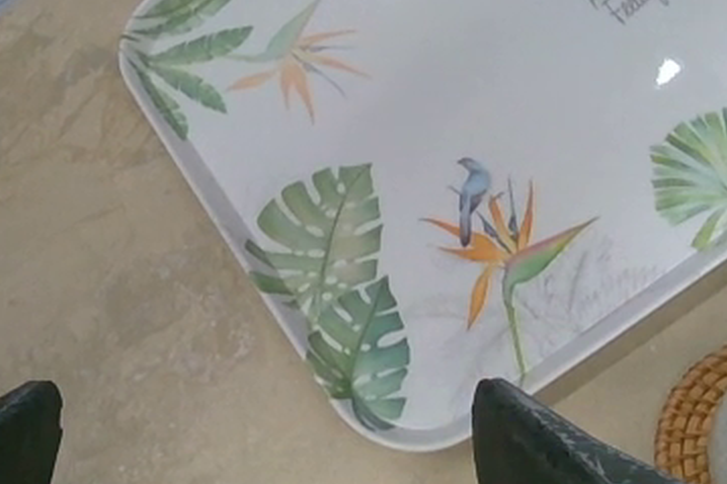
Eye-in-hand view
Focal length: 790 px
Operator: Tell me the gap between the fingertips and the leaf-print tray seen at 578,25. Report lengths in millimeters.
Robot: I'd put it at 320 millimeters.
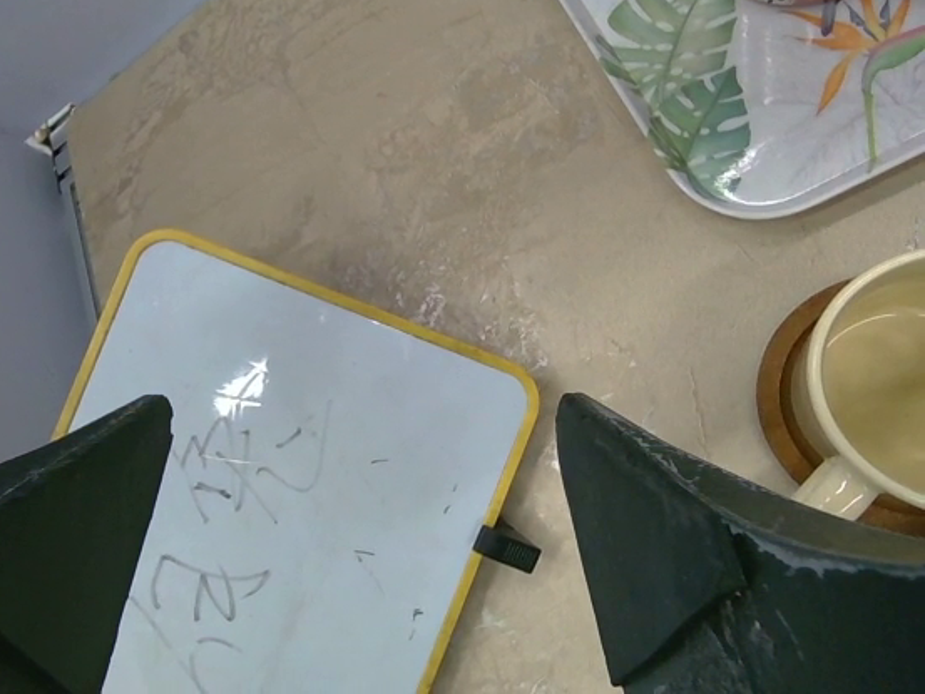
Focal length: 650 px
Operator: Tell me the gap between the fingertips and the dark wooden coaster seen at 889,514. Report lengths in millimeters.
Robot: I'd put it at 241 millimeters.
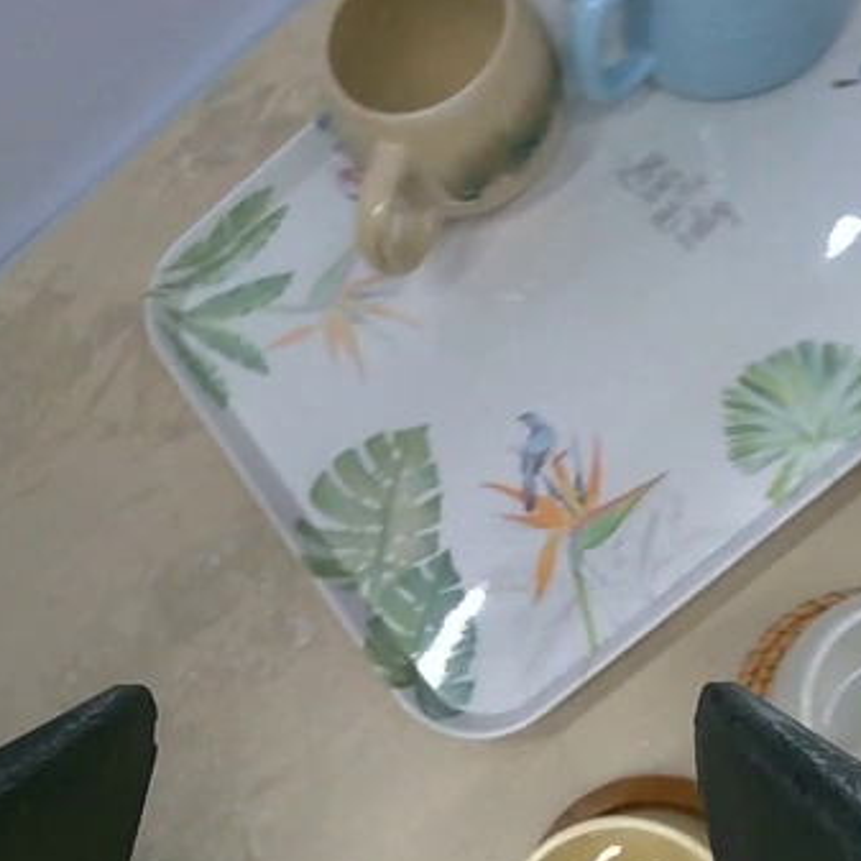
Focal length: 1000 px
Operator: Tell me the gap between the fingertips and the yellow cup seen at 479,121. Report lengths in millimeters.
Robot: I'd put it at 314 millimeters.
